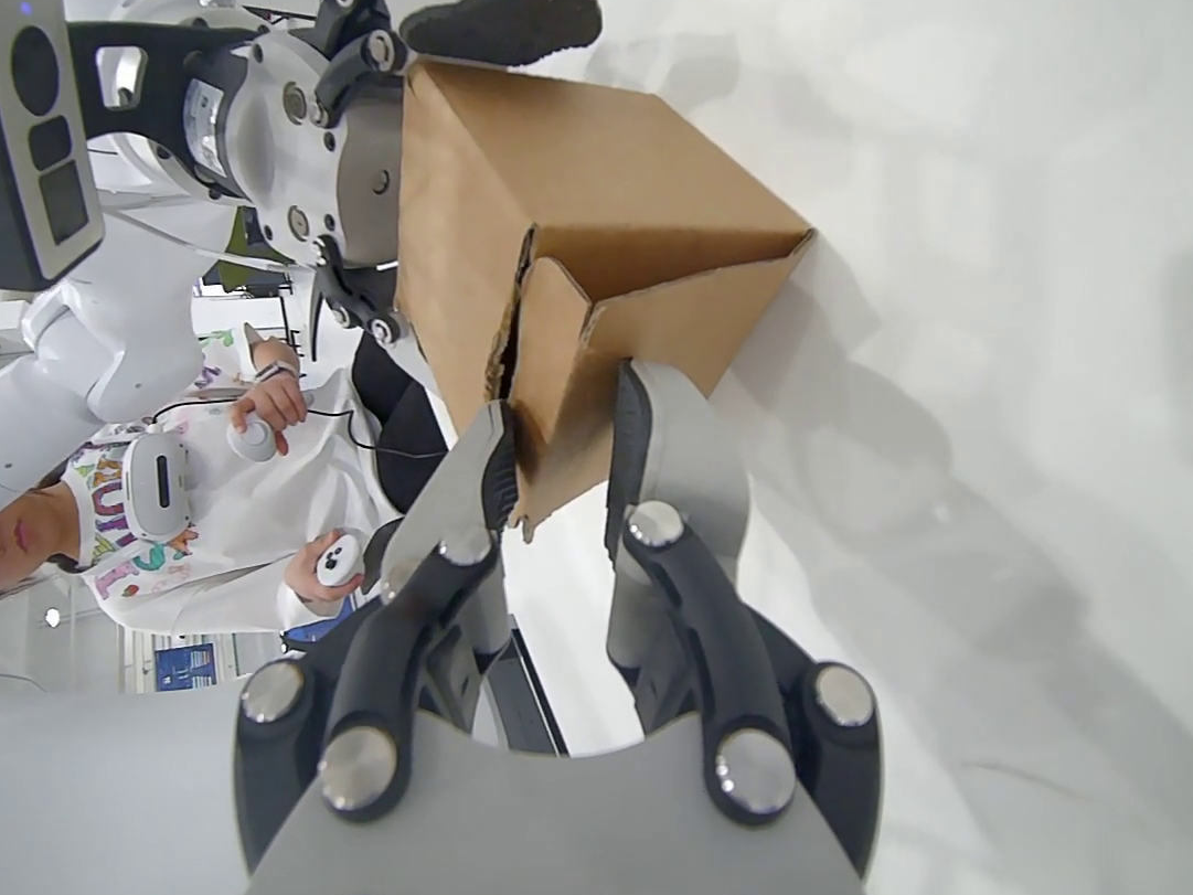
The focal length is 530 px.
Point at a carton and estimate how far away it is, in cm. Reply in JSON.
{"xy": [572, 230], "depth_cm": 10.2}
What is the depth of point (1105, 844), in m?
0.092
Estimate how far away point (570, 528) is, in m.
0.291
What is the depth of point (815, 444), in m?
0.143
